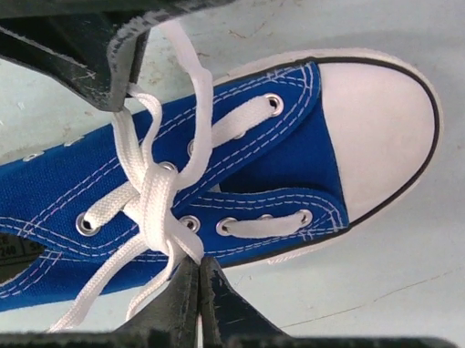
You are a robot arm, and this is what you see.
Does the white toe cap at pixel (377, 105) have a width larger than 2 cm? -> yes
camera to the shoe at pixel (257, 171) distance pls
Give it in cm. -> 16.0 cm
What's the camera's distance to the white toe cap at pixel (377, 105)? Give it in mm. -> 156 mm
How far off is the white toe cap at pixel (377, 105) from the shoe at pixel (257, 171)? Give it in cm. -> 5.5 cm
